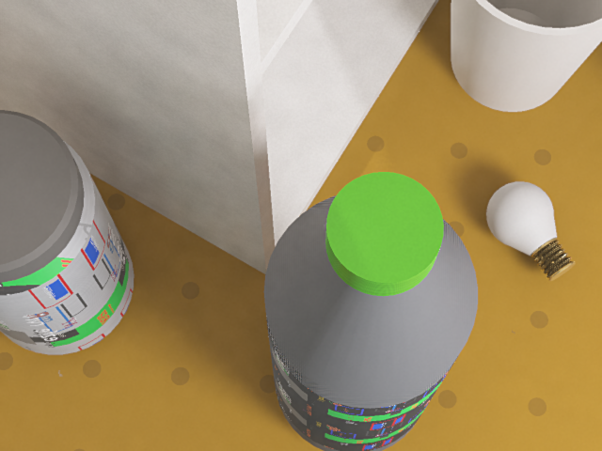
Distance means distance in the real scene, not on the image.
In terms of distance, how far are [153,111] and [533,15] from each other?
0.753 ft

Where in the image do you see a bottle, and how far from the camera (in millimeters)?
[367,312], 314 millimeters

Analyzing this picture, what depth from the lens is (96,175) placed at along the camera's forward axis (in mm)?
516

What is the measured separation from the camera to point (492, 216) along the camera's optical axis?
0.49 metres

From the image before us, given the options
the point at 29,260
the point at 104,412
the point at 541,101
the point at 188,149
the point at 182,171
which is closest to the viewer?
the point at 29,260

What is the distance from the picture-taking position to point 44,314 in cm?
42.5

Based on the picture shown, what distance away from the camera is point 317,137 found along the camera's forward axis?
0.52 meters

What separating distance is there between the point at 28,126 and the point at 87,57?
0.117ft

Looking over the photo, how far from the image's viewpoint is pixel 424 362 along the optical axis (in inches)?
13.20

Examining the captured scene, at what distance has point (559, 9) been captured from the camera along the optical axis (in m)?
0.53

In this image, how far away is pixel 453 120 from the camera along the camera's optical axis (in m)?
0.53

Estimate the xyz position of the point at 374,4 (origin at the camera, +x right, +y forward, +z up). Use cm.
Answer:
(3.5, 53.8, 10.4)

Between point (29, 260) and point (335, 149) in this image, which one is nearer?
point (29, 260)

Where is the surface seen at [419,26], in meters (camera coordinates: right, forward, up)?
(0.055, 0.535, 0.093)

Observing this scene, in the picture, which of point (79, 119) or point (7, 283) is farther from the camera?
point (79, 119)

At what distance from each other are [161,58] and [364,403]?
0.12 meters

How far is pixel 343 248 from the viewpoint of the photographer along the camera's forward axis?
29.0 cm

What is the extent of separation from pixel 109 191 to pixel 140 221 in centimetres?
2.1
